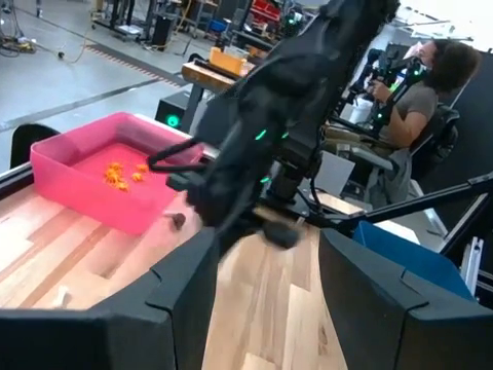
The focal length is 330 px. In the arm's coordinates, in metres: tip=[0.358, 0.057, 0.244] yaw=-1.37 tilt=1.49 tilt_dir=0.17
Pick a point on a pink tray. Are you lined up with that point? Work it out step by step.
Pink tray: at (117, 207)
Going straight down, the gripper lands: below the image
Offset right in the image ≈ -0.119 m
Offset up in the image ≈ 0.303 m
Image right, in the arm's axes = (cos(yaw), sin(yaw)) = (cos(-1.37), sin(-1.37)) = (0.199, -0.980)
Image up, in the arm's axes = (-sin(yaw), cos(yaw)) = (0.980, 0.199)
Move = offset right · image right + offset up · image up = -0.119 · (0.199, -0.980) + 0.303 · (0.980, 0.199) = (0.273, 0.177) m
New position = tip + move = (0.358, 0.057) + (0.273, 0.177) = (0.631, 0.234) m
Distance to move = √(0.273² + 0.177²) = 0.325 m
Lined up (within 0.02 m)? 0.325 ≥ 0.02, so no
